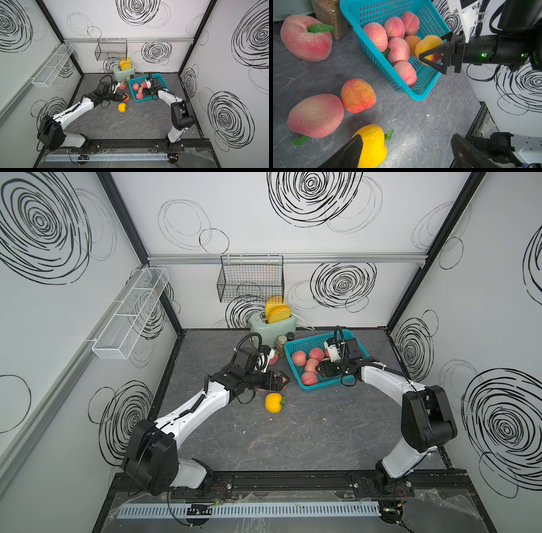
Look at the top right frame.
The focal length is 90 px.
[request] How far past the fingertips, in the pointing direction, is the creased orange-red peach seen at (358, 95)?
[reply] 10.0 centimeters
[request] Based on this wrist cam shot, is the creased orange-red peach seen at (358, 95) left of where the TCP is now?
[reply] Yes
